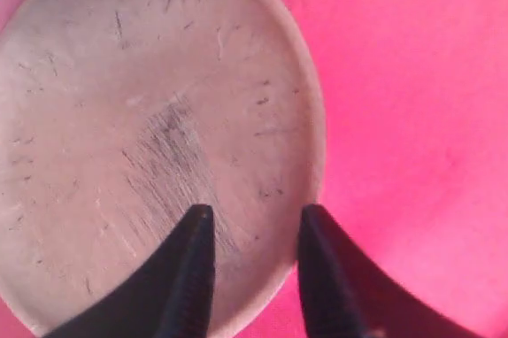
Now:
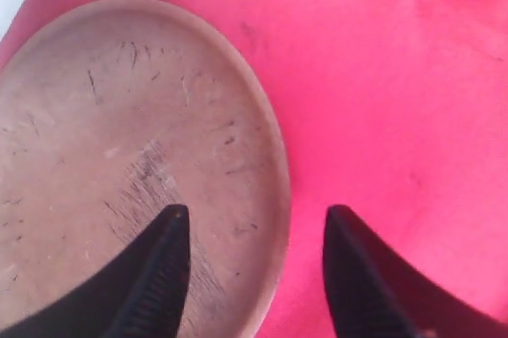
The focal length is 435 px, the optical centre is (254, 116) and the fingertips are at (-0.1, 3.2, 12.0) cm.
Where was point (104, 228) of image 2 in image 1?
[119, 178]
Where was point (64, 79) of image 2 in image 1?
[89, 18]
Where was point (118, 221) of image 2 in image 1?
[134, 172]
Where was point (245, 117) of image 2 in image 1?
[283, 77]
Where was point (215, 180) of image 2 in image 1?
[243, 140]
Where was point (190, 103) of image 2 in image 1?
[224, 57]
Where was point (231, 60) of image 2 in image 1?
[275, 15]
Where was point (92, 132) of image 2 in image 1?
[115, 77]
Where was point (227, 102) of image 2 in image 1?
[264, 59]
